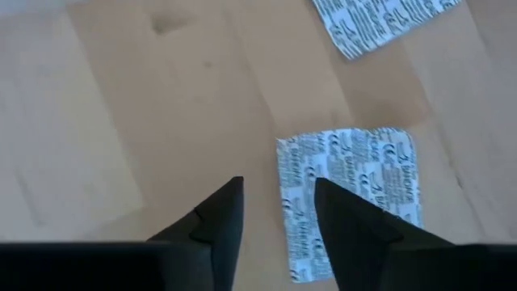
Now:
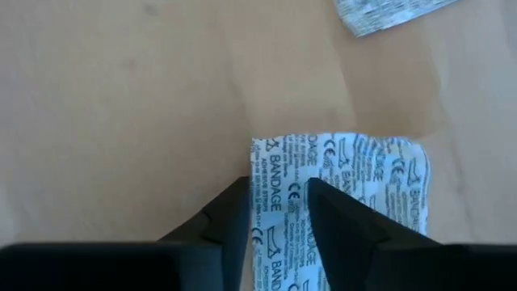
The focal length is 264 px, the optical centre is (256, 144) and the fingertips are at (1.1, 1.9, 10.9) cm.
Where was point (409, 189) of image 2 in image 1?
[401, 165]
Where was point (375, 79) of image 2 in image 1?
[366, 87]
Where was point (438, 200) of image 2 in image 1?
[429, 173]
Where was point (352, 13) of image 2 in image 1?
[345, 43]
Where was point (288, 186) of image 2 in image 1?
[305, 169]
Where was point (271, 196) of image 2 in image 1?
[293, 176]
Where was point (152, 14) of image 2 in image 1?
[209, 65]
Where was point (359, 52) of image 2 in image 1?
[352, 70]
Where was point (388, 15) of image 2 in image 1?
[373, 40]
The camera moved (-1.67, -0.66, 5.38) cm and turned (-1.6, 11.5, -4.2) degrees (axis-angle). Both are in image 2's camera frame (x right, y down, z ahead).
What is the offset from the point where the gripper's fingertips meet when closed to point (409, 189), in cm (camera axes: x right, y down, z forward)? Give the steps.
Same point in image 1: (401, 165)
Lens distortion: small
Corrected for the turn = (401, 165) rotated by (1.6, -11.5, 4.2) degrees = (336, 164)
Parallax in x = 336 - 409 = -73 px
Pixels from centre = 336 - 256 = 80 px
Depth = (focal length * move right - pixels from centre * move ahead) / parallax = (264 * (-1.67) - 80 * 5.38) / (-73) = (-440.88 - 430.4) / (-73) = -871.28 / (-73) = 11.9 cm
Right of the camera = (x - centre x) * depth / focal length = (409 - 256) * 11.9 / 264 = 6.9 cm
Down from the camera = (y - centre y) * depth / focal length = (189 - 144) * 11.9 / 264 = 2.0 cm
From the fingertips = (right, down, depth) - fingertips = (6.9, 2.0, 11.9) - (1.1, 1.9, 10.9) = (5.8, 0.1, 1.0) cm
If I closed now, would that point be between the fingertips? no
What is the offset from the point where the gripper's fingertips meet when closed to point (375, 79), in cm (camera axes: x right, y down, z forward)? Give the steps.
Same point in image 1: (366, 87)
Lens distortion: small
Corrected for the turn = (366, 87) rotated by (1.6, -11.5, 4.2) degrees = (312, 89)
Parallax in x = 312 - 375 = -63 px
Pixels from centre = 312 - 256 = 56 px
Depth = (focal length * move right - pixels from centre * move ahead) / parallax = (264 * (-1.67) - 56 * 5.38) / (-63) = (-440.88 - 301.28) / (-63) = -742.16 / (-63) = 11.8 cm
Right of the camera = (x - centre x) * depth / focal length = (375 - 256) * 11.8 / 264 = 5.3 cm
Down from the camera = (y - centre y) * depth / focal length = (79 - 144) * 11.8 / 264 = -2.9 cm
From the fingertips = (right, down, depth) - fingertips = (5.3, -2.9, 11.8) - (1.1, 1.9, 10.9) = (4.2, -4.8, 0.9) cm
If I closed now, would that point be between the fingertips? no
